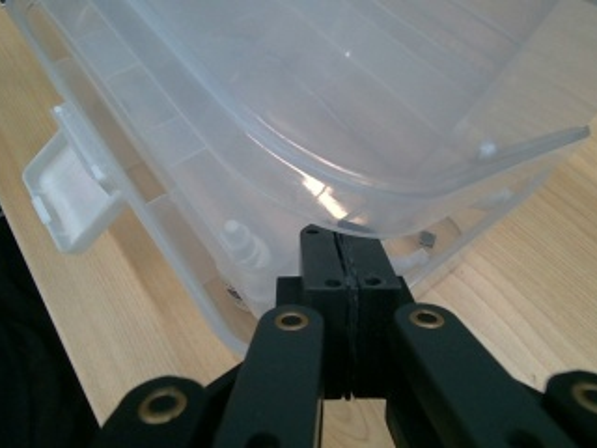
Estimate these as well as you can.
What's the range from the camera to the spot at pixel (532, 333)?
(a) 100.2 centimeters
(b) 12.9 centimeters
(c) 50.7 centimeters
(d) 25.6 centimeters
(d) 25.6 centimeters
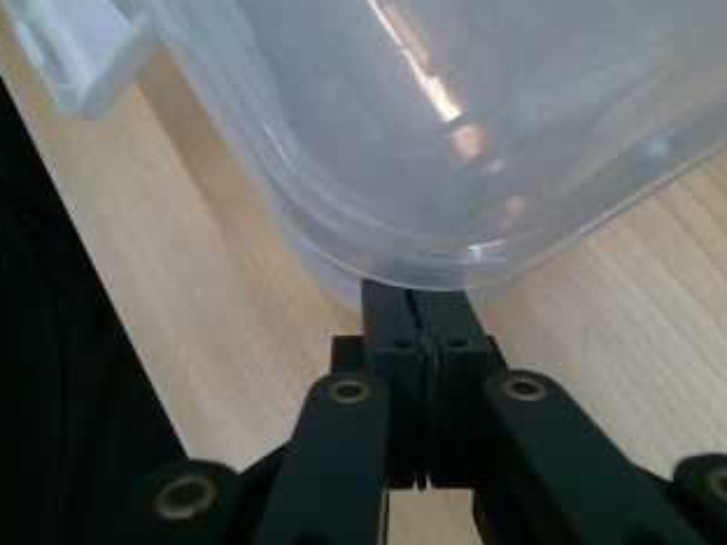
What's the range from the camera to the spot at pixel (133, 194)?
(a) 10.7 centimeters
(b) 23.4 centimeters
(b) 23.4 centimeters
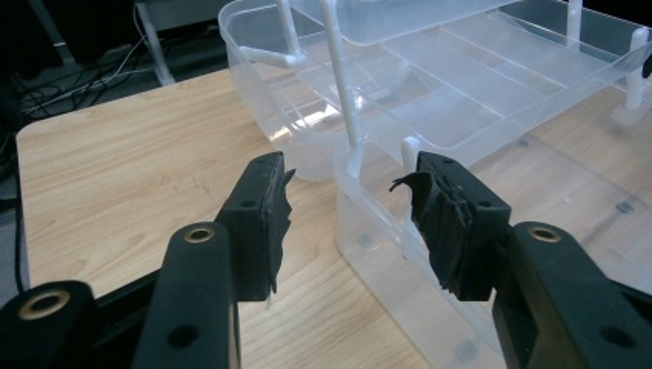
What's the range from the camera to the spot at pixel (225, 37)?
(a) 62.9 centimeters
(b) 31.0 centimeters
(b) 31.0 centimeters
